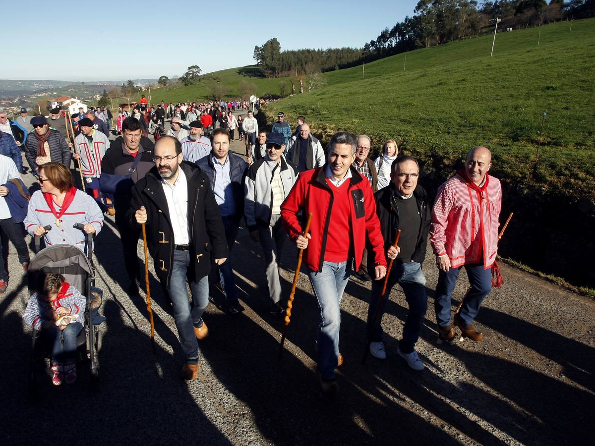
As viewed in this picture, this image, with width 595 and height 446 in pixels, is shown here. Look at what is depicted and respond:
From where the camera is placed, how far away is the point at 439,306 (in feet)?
14.1

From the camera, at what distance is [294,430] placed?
3.21m

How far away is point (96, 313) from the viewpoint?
13.4 ft

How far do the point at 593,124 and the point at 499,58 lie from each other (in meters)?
23.8

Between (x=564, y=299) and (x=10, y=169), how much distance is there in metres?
8.16

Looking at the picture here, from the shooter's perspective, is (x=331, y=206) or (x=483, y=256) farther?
(x=483, y=256)

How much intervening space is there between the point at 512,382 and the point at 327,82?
212 ft

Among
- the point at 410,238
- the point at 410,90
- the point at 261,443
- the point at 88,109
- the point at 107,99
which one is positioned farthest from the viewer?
the point at 107,99

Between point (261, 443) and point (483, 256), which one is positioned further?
point (483, 256)

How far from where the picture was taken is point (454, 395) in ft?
11.9

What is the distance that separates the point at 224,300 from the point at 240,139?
18647 mm

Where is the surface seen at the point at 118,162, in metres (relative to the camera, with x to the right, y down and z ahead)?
(-2.48, -0.83, 5.18)

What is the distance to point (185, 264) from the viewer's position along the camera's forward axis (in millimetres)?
3800

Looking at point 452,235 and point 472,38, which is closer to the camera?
point 452,235

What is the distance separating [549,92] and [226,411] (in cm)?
1868

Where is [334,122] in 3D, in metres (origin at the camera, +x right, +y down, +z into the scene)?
(1.80, -4.86, 18.02)

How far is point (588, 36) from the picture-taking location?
3163cm

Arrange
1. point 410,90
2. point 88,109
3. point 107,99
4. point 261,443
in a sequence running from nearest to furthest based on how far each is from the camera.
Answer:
point 261,443, point 410,90, point 88,109, point 107,99

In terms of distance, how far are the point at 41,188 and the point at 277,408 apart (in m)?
3.50

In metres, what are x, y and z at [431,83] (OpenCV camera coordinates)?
(9.73, -10.17, 27.18)

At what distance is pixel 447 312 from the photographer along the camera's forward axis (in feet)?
14.2

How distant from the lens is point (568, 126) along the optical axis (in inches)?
418

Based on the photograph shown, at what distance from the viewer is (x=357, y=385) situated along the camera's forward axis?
3726mm
